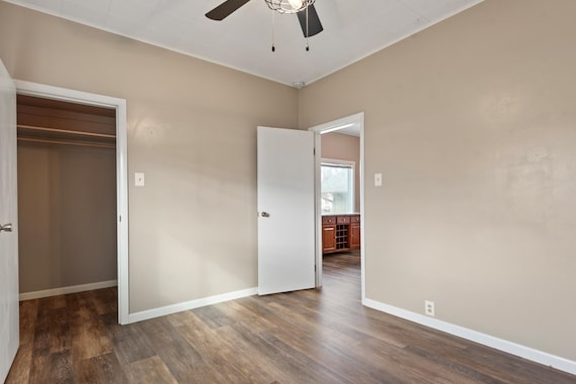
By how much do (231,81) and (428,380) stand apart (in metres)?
3.36

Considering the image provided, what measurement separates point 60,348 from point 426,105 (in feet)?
12.1

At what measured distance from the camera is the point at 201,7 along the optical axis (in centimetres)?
244

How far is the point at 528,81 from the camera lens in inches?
87.5

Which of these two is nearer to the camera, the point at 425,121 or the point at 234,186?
the point at 425,121

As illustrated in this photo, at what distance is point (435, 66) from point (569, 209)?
1517 mm

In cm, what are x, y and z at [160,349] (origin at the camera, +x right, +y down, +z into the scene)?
(-99, 123, 223)

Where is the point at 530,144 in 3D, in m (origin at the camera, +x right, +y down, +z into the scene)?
(1.72, -0.33, 2.21)

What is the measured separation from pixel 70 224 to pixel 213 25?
2974 millimetres

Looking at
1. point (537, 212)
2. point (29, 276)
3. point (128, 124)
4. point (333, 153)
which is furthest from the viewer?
point (333, 153)

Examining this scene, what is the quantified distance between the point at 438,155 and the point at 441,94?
0.54m

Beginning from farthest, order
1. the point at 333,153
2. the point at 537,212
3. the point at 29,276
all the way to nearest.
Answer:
the point at 333,153 → the point at 29,276 → the point at 537,212

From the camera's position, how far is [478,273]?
2437 millimetres

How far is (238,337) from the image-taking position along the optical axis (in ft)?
8.06

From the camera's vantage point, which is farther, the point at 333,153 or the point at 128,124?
the point at 333,153

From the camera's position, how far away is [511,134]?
2290 millimetres

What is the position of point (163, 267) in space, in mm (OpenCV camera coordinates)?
(-1264, 771, 2942)

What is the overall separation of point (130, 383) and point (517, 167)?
305 centimetres

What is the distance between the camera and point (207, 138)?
10.8 ft

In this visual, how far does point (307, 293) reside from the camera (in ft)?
12.0

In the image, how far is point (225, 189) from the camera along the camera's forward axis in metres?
3.41

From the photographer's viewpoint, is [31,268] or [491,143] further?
[31,268]

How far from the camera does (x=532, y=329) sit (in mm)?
2167
